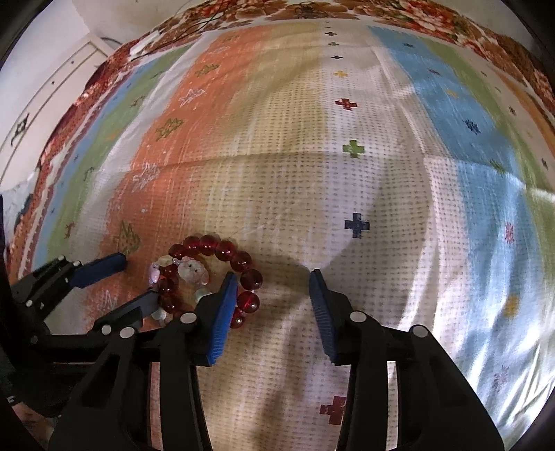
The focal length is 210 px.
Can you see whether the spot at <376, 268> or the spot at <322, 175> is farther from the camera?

The spot at <322, 175>.

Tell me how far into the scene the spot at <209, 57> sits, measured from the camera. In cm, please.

26.8 cm.

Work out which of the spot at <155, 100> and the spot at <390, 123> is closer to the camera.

The spot at <390, 123>.

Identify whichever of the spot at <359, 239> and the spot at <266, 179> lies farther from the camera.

The spot at <266, 179>.

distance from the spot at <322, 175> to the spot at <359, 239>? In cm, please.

5.0 cm.

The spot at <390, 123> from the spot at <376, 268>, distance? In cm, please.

12.3 cm.

